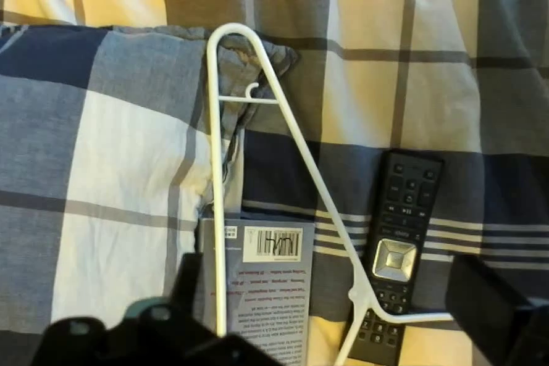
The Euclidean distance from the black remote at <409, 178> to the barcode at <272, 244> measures 132 millimeters.
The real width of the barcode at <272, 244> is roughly 28 millimeters.
